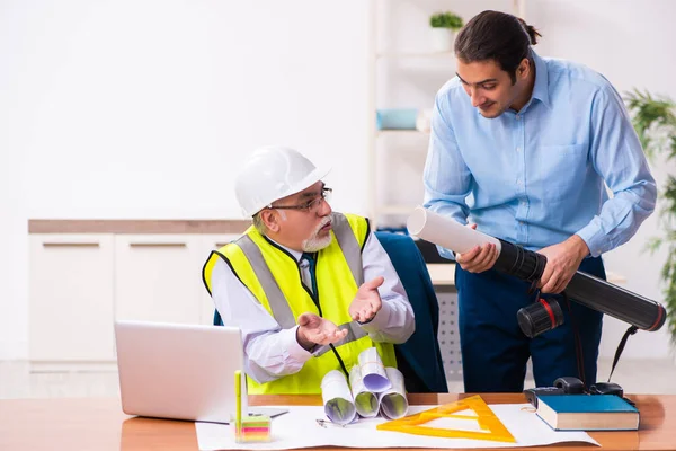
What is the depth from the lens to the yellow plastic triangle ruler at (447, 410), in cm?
331.2
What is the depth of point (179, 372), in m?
3.288
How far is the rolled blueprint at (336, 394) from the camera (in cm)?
332.1
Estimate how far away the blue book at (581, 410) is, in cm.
327.9
